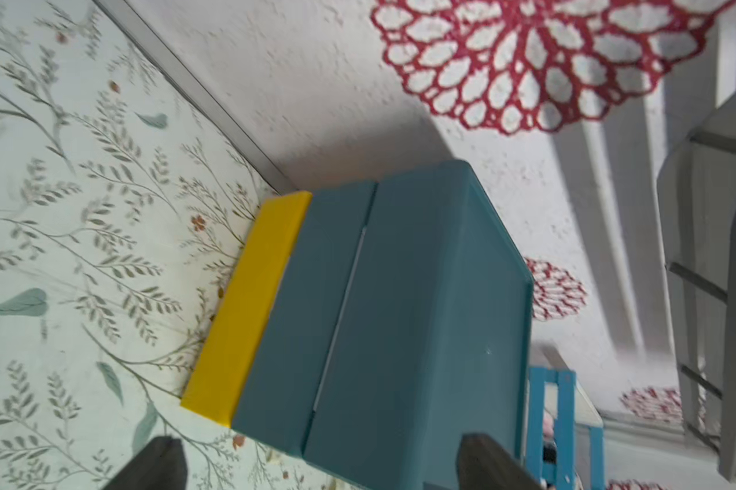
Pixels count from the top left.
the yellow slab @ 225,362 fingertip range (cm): 24.1
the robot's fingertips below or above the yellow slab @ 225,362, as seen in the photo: below
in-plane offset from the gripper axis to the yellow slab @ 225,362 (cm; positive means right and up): [-8.6, -14.1]
